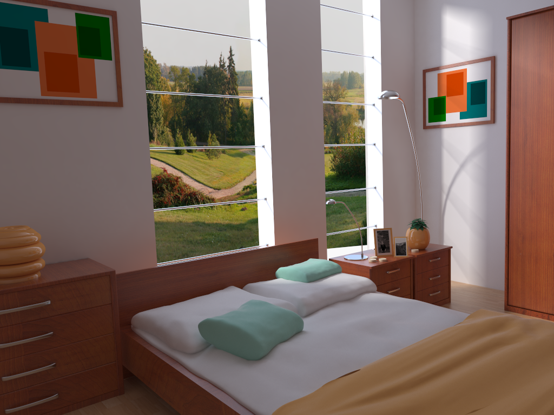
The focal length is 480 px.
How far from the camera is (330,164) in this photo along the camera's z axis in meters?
5.95

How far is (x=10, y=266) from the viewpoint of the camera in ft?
6.87

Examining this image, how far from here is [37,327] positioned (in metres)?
2.09

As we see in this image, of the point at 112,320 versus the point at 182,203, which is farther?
the point at 182,203

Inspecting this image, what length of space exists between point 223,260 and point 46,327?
1.04 metres

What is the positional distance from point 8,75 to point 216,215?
3260 mm

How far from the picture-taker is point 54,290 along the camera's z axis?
6.99ft

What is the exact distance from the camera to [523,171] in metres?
3.18

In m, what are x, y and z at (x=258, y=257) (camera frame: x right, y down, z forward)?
(-0.11, 0.31, 3.01)

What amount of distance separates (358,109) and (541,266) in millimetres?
3337

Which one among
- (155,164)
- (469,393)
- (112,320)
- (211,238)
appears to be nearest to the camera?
(469,393)

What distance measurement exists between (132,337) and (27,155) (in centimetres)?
105

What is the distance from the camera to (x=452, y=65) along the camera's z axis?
3987 mm

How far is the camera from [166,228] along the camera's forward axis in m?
5.14

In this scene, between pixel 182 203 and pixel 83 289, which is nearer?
pixel 83 289

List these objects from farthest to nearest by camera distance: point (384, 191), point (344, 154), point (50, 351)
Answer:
point (344, 154) > point (384, 191) > point (50, 351)

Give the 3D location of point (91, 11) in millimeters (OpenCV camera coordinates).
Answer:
(-983, -1037, 2537)

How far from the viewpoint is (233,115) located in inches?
215

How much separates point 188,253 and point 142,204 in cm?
257

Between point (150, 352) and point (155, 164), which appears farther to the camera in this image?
point (155, 164)

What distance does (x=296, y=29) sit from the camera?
342cm

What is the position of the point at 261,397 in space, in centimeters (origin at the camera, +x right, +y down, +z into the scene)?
(-5, 65, 164)

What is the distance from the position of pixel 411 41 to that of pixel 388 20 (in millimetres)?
345
